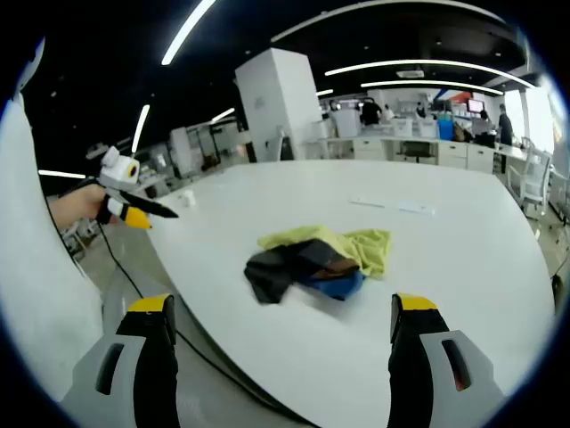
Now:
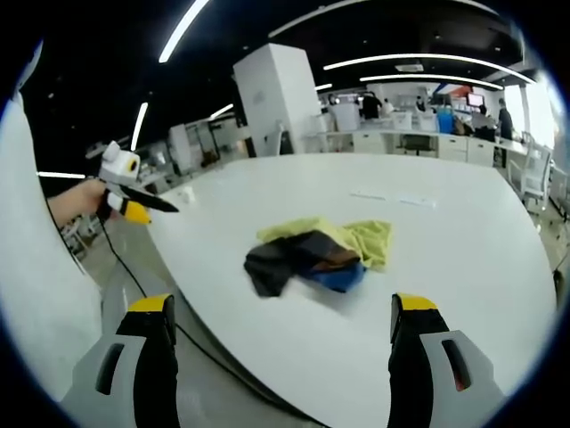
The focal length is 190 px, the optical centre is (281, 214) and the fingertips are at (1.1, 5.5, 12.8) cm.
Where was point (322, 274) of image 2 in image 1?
[322, 282]
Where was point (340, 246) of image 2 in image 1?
[340, 255]
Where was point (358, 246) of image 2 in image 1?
[357, 254]
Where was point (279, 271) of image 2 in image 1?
[279, 278]
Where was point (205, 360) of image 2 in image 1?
[205, 366]
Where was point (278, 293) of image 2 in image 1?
[278, 300]
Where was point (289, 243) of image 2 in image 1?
[290, 251]
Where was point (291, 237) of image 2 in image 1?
[292, 245]
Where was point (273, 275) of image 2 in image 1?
[273, 283]
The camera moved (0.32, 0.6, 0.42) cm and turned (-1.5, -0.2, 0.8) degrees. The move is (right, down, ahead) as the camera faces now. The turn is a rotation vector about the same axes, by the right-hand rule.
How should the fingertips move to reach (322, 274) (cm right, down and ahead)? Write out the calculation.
In image 1: (322, 282)
Lens distortion: small
With the camera's turn undone = (322, 282) rotated by (1.5, 0.2, -0.8) degrees = (323, 276)
Parallax in y = 276 - 274 = 2 px, too small to triangulate
Depth ≈ 29.8 cm
Right of the camera ≈ 6.9 cm
Down from the camera ≈ 10.0 cm
Offset = (right, down, depth) - fingertips = (6.9, 10.0, 29.8) - (1.1, 5.5, 12.8) = (5.8, 4.5, 17.0) cm
Between the fingers? no
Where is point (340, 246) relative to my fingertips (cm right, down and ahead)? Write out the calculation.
In image 1: (340, 255)
Lens distortion: small
With the camera's turn undone = (340, 255) rotated by (1.5, 0.2, -0.8) degrees = (341, 249)
Parallax in y = 249 - 246 = 3 px, too small to triangulate
Depth ≈ 32.4 cm
Right of the camera ≈ 10.6 cm
Down from the camera ≈ 5.8 cm
Offset = (right, down, depth) - fingertips = (10.6, 5.8, 32.4) - (1.1, 5.5, 12.8) = (9.5, 0.3, 19.6) cm
Between the fingers? no
